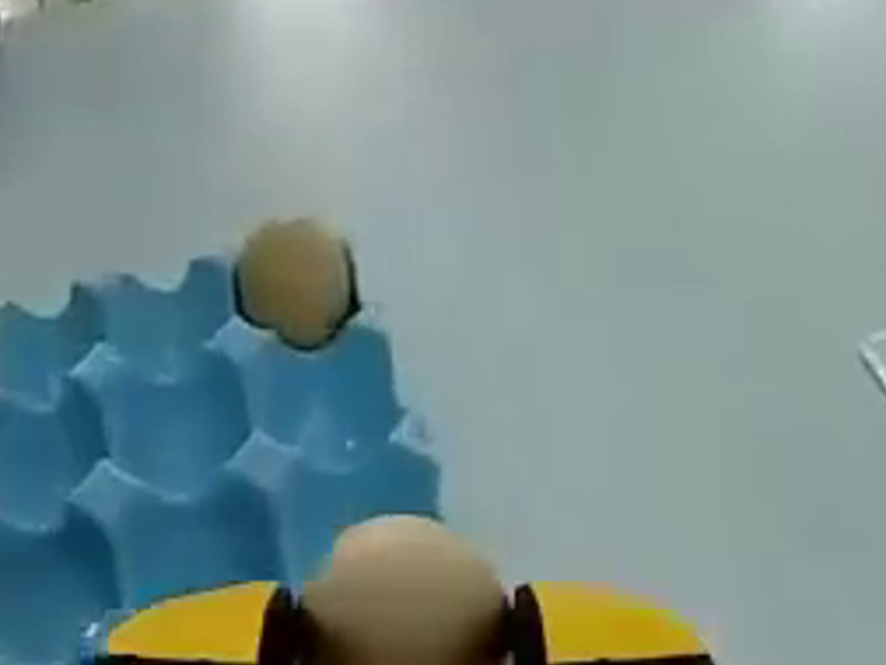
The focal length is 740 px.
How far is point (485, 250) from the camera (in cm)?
31.8
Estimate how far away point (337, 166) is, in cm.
36.1
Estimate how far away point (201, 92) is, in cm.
41.4
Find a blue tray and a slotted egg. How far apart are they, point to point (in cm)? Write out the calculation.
Blue tray: pixel (187, 463), depth ~ 20.9 cm
Slotted egg: pixel (295, 281), depth ~ 24.5 cm
Gap across the image ~ 6.1 cm
Depth gap = 24.5 - 20.9 = 3.6 cm
Straight-line distance = sqrt(gap across the image**2 + depth gap**2) = sqrt(6.1**2 + 3.6**2) = 7.1 cm
